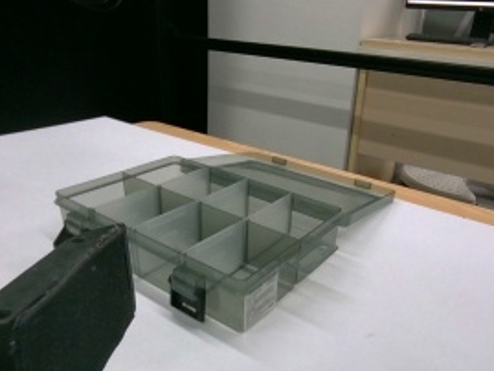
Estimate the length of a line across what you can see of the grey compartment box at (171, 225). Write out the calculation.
Physical size ≈ 21.0 cm
Endpoints: (58, 198), (322, 261)
Size in the image = √((322 − 58)² + (261 − 198)²) = 271 px
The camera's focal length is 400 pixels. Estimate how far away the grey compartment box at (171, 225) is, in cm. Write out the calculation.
Distance from the camera = focal length × physical size ÷ size in the image = 400 × 21.0 ÷ 271 = 31.0 cm
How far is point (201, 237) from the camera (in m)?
0.329
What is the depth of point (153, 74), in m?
1.355
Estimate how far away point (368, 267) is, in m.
0.318
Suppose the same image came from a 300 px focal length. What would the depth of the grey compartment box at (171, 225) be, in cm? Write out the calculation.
Distance from the camera = focal length × physical size ÷ size in the image = 300 × 21.0 ÷ 271 = 23.2 cm
